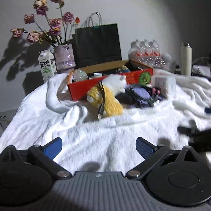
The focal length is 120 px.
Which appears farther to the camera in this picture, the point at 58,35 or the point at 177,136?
the point at 58,35

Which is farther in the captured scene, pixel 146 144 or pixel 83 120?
pixel 83 120

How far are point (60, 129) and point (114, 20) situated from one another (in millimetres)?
747

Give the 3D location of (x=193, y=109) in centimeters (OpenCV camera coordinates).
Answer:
(24.7, 0.9, 27.4)

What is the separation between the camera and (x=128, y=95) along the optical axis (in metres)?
0.326

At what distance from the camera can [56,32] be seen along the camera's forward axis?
511 mm

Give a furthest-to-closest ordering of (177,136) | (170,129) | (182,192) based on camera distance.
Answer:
(170,129) > (177,136) > (182,192)

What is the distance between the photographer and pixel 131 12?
2.062 ft

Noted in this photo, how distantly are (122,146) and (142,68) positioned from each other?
0.406 metres

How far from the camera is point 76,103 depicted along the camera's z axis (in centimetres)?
41.2

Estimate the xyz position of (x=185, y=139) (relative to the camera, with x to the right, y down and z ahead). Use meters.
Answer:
(0.160, 0.067, 0.197)

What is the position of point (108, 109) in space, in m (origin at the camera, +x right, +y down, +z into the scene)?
(0.007, 0.009, 0.277)

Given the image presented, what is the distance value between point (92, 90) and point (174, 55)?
816 mm

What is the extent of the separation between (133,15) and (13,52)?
0.920m

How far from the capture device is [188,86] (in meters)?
0.399

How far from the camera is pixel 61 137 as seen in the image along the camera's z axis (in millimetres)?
250

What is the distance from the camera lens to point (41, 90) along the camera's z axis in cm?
45.7

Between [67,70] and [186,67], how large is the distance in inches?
27.30

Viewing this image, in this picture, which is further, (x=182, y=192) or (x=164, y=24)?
(x=164, y=24)

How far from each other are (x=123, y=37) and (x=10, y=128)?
2.602 ft

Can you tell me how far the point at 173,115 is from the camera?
28.0cm

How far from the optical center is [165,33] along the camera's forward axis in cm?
69.7

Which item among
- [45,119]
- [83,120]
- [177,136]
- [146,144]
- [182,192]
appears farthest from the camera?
[45,119]
